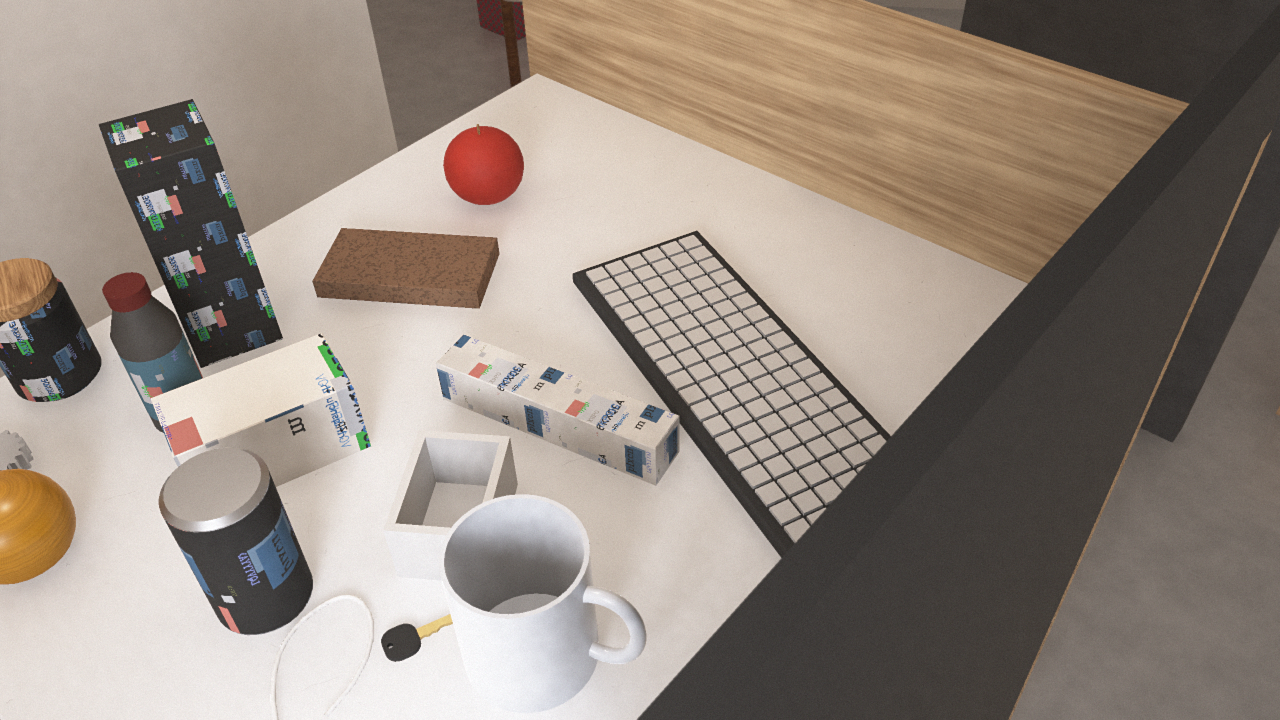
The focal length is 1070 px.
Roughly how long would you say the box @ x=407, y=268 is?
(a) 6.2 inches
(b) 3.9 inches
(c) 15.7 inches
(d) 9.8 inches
a
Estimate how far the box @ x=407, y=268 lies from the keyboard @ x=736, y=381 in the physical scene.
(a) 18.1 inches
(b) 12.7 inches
b
